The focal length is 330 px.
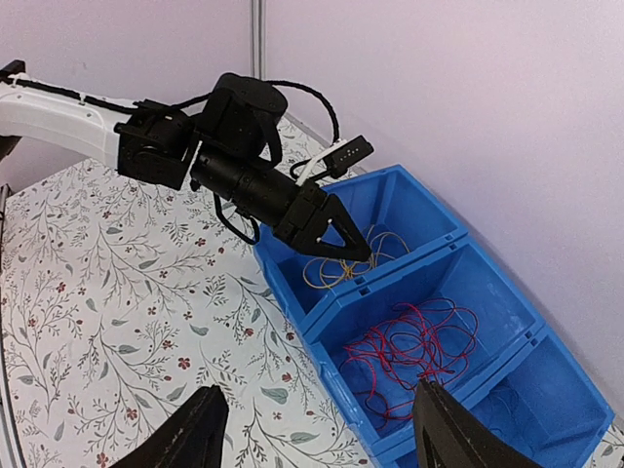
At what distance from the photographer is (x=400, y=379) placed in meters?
0.374

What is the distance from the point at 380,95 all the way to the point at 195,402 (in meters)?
0.568

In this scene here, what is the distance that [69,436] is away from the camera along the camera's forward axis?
0.919 ft

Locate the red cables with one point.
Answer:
[417,343]

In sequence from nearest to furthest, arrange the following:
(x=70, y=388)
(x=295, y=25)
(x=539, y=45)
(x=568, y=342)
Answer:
(x=539, y=45) < (x=70, y=388) < (x=568, y=342) < (x=295, y=25)

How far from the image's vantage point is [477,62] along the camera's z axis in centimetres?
37.2

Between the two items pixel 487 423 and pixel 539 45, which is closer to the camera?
pixel 539 45

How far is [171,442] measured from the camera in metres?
0.062

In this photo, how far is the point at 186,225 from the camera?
525mm

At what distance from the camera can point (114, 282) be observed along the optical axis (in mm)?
440

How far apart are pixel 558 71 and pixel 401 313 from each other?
373mm

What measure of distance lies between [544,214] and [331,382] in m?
0.354

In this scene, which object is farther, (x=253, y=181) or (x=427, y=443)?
(x=253, y=181)

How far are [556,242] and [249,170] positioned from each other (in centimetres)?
41.4

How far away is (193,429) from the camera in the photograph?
2.81 inches

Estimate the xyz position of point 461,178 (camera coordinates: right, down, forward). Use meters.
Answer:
(0.233, -0.083, 0.483)

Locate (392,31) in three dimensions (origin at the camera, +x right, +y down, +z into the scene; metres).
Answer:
(0.127, -0.321, 0.457)

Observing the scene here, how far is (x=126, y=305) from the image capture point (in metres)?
0.416
